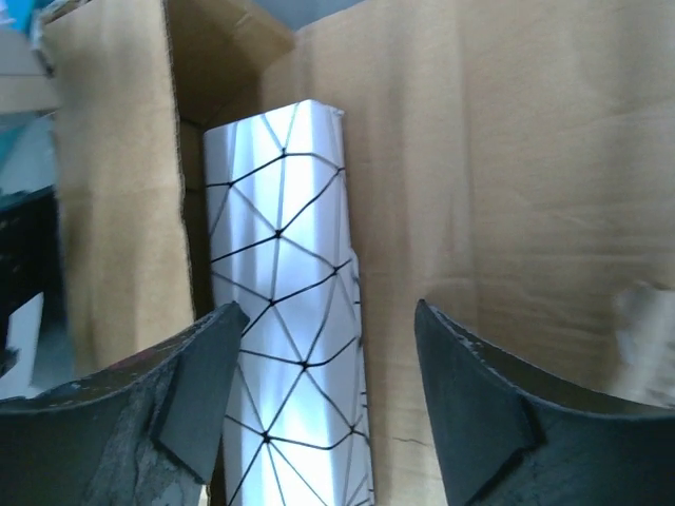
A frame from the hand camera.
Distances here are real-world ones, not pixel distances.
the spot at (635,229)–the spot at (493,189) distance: 4.2 cm.
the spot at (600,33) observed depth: 11.8 cm.
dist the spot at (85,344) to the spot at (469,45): 18.1 cm.
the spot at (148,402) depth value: 7.5 cm.
